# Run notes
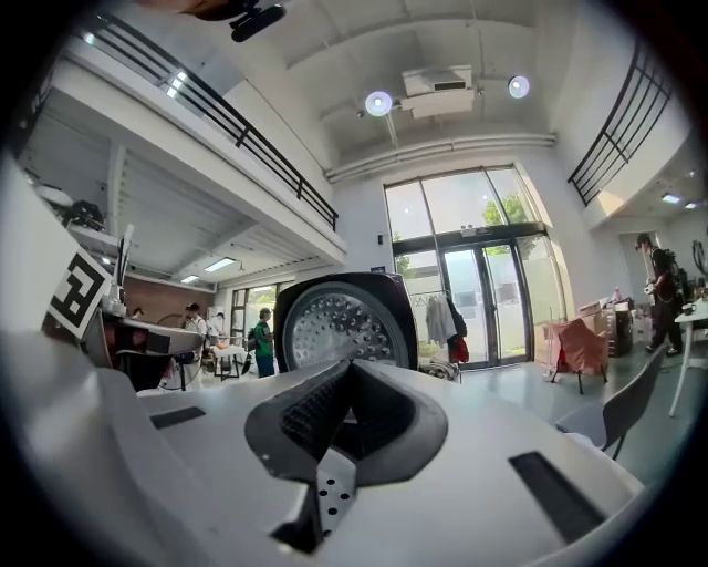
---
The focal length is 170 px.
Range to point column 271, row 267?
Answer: Maybe 14.0 feet.
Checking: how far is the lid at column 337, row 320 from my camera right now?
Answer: About 0.8 feet from the camera.
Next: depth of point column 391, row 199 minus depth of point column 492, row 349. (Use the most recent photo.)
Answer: I'd say 4.6 feet.
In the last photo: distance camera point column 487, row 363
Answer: That's 7.7 feet.
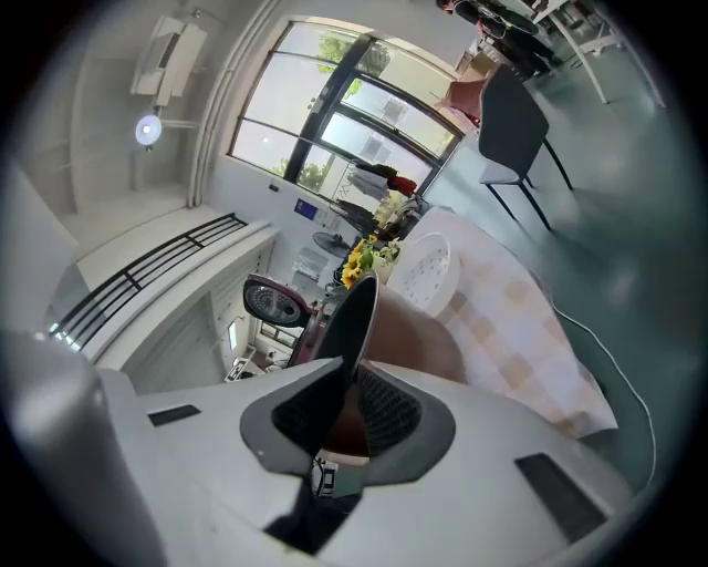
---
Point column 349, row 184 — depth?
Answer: Estimated at 9.6 feet.
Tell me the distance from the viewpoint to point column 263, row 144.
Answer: 8.8 feet or so.
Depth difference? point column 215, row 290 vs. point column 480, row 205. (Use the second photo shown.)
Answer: Roughly 2.9 feet.
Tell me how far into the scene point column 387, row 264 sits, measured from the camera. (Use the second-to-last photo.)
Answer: I'd estimate 10.6 feet.
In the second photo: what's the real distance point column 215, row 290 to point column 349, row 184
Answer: Roughly 9.8 feet in a straight line.
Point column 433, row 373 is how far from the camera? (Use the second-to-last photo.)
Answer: Its depth is about 7.5 feet.
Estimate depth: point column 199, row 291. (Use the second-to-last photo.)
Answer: Around 14.8 feet.
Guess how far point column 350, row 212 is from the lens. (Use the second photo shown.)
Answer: 9.1 feet from the camera.
